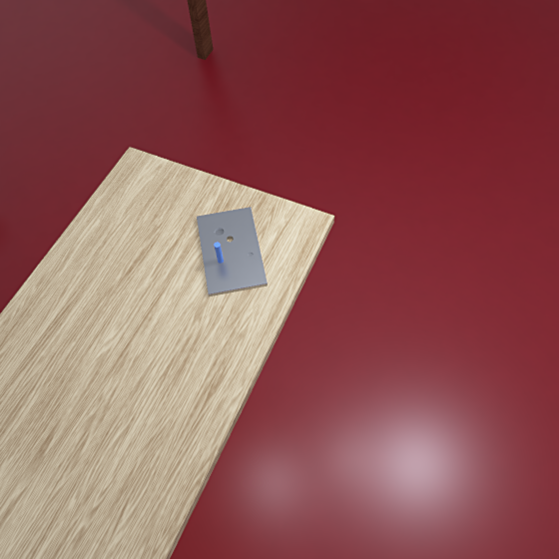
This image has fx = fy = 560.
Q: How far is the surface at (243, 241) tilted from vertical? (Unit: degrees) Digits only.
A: 90
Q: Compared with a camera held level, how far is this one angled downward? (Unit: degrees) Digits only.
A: 60
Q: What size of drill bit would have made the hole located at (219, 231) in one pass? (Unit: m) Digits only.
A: 0.02
